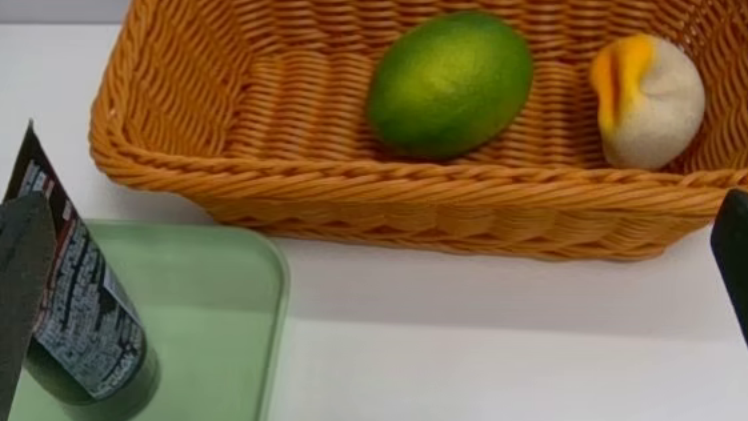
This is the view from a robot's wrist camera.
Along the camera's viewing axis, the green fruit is 40 centimetres out.
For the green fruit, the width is 8 centimetres.
